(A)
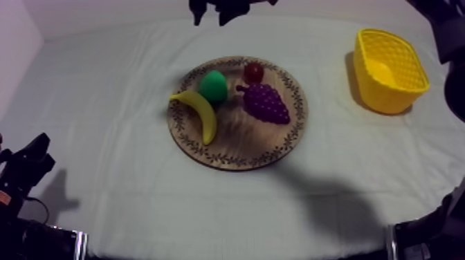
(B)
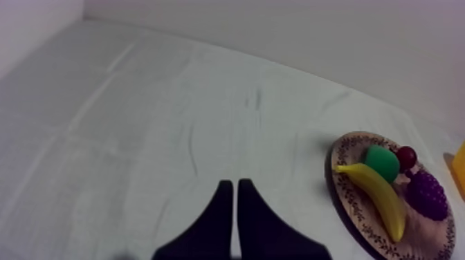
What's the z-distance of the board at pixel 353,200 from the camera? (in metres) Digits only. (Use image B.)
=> 0.361
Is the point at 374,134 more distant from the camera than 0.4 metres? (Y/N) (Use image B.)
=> Y
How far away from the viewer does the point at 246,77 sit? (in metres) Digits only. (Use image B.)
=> 0.571
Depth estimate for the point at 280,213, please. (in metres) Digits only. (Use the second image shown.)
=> 0.336
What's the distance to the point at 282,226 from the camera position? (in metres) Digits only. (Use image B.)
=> 0.078
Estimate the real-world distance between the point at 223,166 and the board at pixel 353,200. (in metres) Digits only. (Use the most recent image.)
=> 0.201
